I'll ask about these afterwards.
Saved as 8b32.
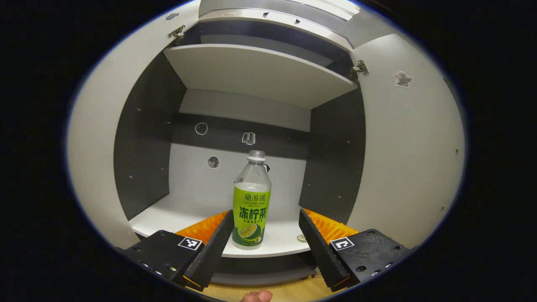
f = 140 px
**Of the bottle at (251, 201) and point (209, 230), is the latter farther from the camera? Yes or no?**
no

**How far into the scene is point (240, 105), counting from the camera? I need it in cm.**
40.7

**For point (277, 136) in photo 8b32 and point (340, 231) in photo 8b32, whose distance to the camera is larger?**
point (277, 136) in photo 8b32

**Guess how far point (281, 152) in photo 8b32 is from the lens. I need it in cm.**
45.1

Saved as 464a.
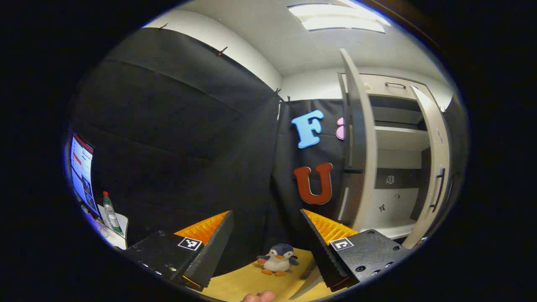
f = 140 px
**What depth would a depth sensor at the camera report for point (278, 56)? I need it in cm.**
146.9

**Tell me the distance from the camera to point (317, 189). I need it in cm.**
83.1

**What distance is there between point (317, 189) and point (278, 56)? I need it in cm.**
197.9

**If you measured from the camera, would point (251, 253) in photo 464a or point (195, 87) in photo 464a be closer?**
point (195, 87) in photo 464a

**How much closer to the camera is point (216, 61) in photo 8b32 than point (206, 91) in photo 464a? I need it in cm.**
36.1

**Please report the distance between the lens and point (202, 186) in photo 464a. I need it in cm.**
59.4

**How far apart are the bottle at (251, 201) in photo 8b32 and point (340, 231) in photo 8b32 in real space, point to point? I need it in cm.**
12.8

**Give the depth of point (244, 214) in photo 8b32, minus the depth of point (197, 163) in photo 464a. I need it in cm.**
-40.8

